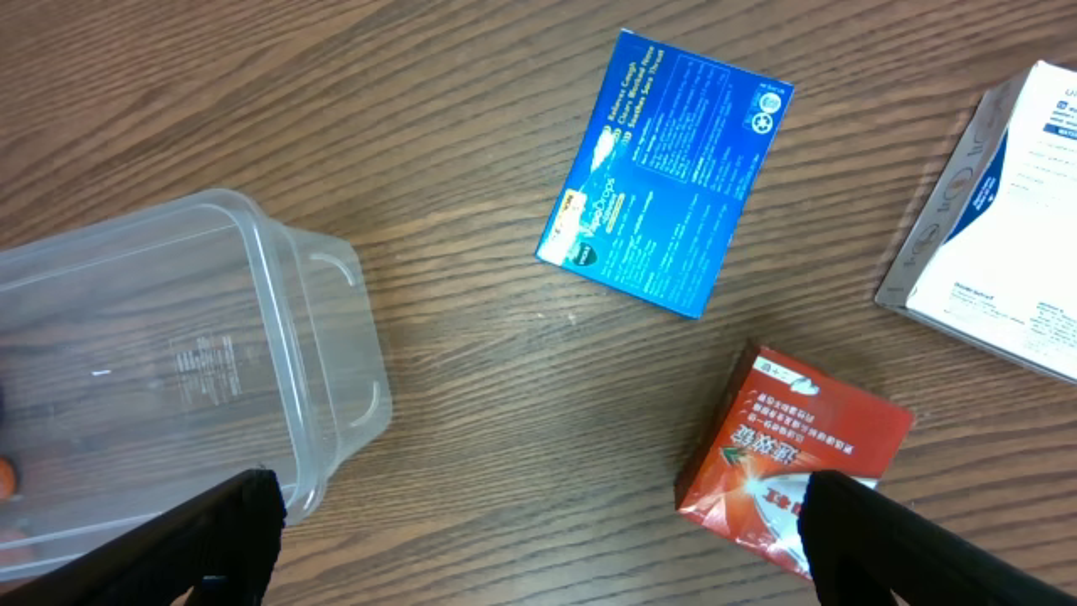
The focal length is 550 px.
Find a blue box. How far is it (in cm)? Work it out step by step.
Position in the image: (685, 118)
Edge pixels: (620, 288), (708, 59)
Apparent size = sqrt((708 - 620)^2 + (288 - 59)^2) = 245 px
Physical size ≈ 11.0 cm
Depth = focal length * physical size / apparent size = 550 * 11.0 / 245 = 24.7 cm
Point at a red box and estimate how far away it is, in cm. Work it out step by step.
Position in the image: (801, 426)
Edge pixels: (745, 548), (832, 379)
Apparent size = sqrt((832 - 745)^2 + (548 - 379)^2) = 190 px
Physical size ≈ 8.5 cm
Depth = focal length * physical size / apparent size = 550 * 8.5 / 190 = 24.6 cm
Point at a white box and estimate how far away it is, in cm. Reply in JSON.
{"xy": [981, 276], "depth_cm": 22.1}
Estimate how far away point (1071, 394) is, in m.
0.248
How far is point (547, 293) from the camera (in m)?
0.288
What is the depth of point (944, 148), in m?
0.253
